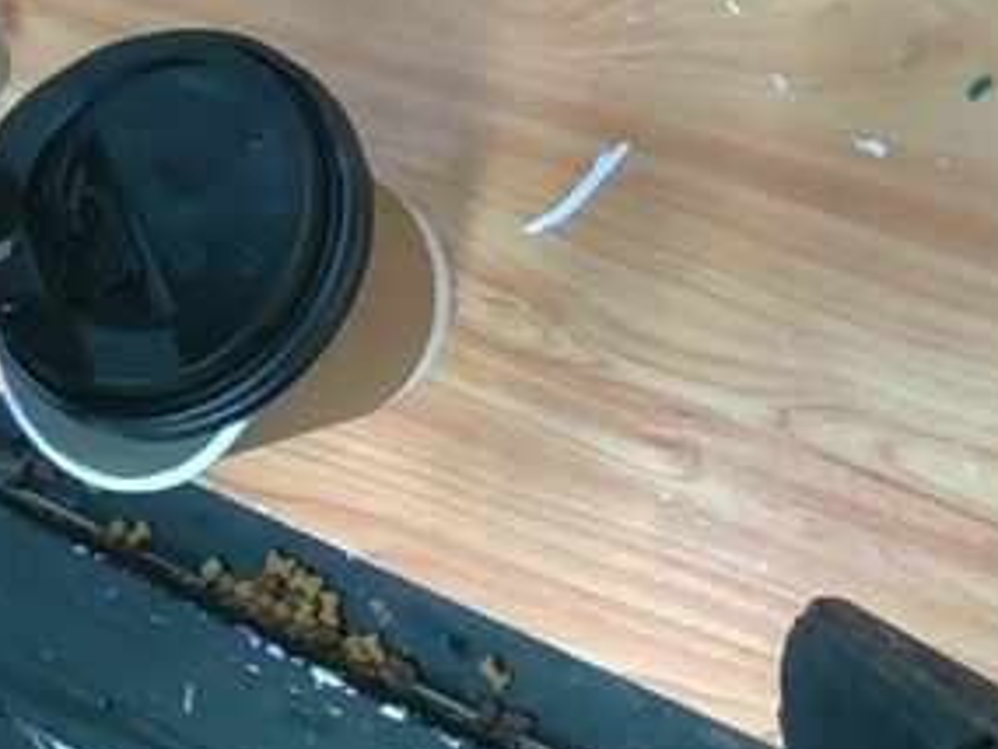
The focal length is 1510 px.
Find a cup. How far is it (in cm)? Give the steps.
Pixel: (211, 278)
Opposite edges: (119, 47), (268, 443)
Size in pixels = sqrt((268 - 119)**2 + (443 - 47)**2) = 423 px
Physical size ~ 9.0 cm
Distance = focal length * physical size / size in pixels = 1510 * 9.0 / 423 = 32.1 cm
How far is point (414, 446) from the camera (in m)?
0.40
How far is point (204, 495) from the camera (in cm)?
45.5
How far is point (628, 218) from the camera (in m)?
0.36
